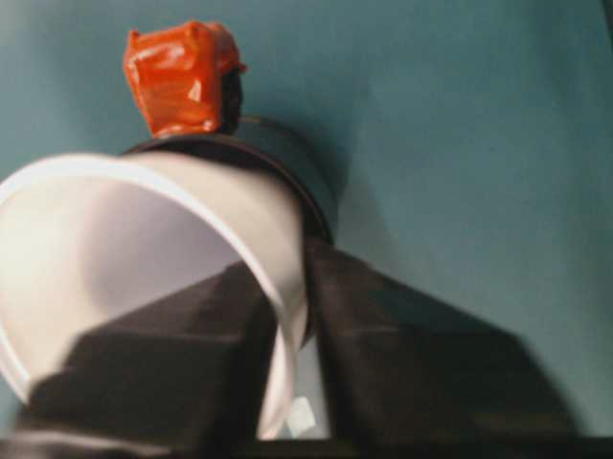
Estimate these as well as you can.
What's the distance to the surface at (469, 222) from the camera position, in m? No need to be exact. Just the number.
0.23
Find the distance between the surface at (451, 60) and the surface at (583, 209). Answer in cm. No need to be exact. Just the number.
7
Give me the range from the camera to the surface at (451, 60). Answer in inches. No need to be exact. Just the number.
8
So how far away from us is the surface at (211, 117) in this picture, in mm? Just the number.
148
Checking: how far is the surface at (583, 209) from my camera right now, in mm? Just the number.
222
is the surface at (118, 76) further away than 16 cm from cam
Yes.
